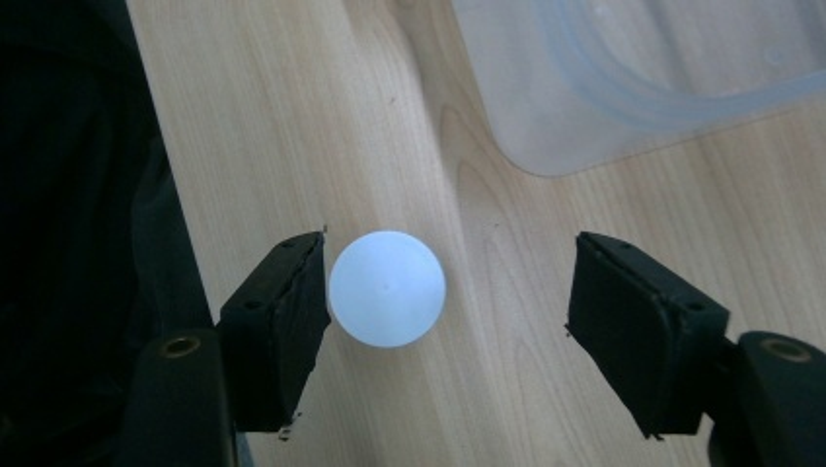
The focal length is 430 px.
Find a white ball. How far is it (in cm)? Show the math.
Pixel: (388, 277)
Endpoints: (387, 232), (387, 347)
Span in pixels = 347 − 232 = 115 px
Physical span ≈ 3.9 cm
Distance = focal length × physical span ÷ span in pixels = 430 × 3.9 ÷ 115 = 14.6 cm
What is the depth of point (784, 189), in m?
0.206
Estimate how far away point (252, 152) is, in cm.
19.9
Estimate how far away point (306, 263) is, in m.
0.088
